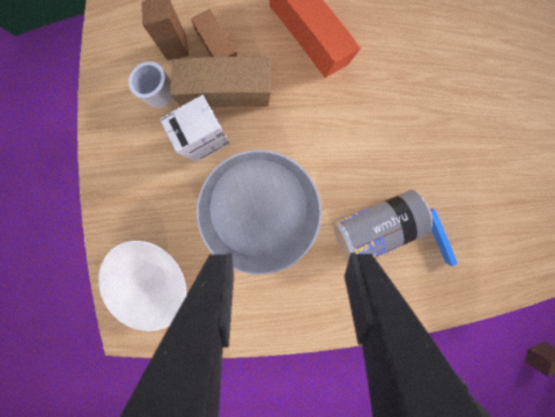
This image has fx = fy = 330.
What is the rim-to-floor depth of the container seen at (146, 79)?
5 cm
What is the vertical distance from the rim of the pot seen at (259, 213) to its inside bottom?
8 cm
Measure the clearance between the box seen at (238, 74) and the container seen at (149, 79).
1 cm
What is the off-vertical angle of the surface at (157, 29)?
0 deg
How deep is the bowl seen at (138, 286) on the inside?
5 cm
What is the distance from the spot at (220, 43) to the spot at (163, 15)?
10 cm
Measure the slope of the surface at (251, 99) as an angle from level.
90 deg
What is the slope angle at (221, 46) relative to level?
0 deg
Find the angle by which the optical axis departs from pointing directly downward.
5 deg
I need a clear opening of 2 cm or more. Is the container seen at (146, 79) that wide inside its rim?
yes
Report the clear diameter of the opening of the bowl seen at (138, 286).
12 cm
